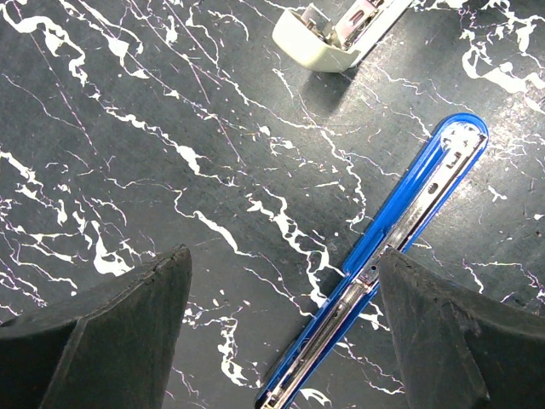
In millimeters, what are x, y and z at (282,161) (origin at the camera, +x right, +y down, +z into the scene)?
(8, -35, 299)

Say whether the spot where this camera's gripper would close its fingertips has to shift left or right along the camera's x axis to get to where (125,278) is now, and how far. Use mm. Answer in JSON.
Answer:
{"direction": "left", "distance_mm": 46}

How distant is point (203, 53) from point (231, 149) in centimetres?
8.0

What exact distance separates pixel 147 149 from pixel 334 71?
175 millimetres

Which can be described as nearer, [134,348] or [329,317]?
[134,348]

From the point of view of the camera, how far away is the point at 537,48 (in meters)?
0.25

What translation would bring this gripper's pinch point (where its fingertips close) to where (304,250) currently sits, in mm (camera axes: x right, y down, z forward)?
(22, 19, 155)

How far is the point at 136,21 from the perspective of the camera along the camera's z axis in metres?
0.31

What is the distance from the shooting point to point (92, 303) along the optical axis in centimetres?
8.7

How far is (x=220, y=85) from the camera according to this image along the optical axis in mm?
301

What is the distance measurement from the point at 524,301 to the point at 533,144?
0.12 meters

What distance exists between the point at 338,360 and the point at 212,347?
113 mm

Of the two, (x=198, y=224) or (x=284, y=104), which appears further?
(x=198, y=224)

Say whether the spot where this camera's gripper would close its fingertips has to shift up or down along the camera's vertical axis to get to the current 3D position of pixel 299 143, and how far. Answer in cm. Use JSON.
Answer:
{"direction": "up", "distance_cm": 6.8}

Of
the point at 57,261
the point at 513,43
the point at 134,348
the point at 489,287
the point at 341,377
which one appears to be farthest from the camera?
the point at 57,261

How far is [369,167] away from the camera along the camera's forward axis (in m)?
0.29

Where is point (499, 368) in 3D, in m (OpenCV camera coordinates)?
(0.040, 0.029, 0.063)

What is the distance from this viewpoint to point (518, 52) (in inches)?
10.02

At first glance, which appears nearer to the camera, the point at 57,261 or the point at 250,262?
the point at 250,262

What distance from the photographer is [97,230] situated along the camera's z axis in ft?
1.12

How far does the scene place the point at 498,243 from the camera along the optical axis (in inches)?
10.75

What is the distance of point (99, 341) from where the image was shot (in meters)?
0.08

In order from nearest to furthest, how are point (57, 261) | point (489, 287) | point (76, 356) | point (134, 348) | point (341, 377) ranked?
point (76, 356) → point (134, 348) → point (489, 287) → point (341, 377) → point (57, 261)

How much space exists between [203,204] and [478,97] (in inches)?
9.09

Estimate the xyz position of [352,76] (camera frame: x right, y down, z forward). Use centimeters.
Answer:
(6.2, -9.8, 28.0)

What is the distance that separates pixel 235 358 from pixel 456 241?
0.21 m

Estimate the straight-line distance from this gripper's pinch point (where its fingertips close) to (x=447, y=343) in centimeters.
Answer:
7.6
